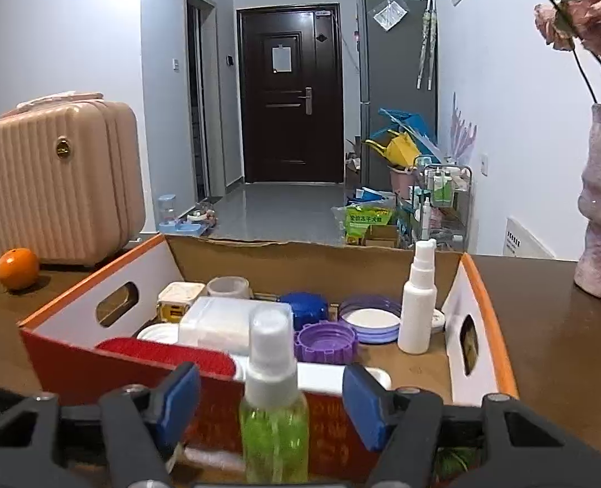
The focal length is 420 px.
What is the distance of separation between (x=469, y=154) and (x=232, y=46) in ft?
11.154

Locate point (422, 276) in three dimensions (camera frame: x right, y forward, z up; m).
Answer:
(0.100, 0.328, -0.026)

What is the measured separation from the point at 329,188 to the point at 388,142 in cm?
175.2

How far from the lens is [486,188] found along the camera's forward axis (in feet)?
5.569

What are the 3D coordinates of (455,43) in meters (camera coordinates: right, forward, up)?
(0.929, 2.135, 1.195)

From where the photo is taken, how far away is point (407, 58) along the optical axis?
2.714 meters

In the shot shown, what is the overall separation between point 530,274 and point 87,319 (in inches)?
21.28

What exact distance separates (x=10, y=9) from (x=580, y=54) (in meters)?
3.773

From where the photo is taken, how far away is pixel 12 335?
36.5cm

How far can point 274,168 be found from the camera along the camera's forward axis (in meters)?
4.897

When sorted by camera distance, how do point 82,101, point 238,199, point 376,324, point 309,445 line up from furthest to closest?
point 238,199, point 82,101, point 376,324, point 309,445

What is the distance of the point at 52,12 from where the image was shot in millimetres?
2385

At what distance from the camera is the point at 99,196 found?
0.504 m

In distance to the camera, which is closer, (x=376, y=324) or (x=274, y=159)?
(x=376, y=324)

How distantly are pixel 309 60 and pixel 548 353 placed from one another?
183.67 inches

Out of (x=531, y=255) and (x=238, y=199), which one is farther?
(x=238, y=199)

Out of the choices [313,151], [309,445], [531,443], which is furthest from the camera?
[313,151]

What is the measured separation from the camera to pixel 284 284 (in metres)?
0.436

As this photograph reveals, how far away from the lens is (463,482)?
0.193ft

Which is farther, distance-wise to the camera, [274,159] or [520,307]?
[274,159]

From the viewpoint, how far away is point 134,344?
306 mm

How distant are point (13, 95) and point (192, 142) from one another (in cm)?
166.3

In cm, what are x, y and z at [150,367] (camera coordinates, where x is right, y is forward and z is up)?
(-8.5, 21.9, -7.1)
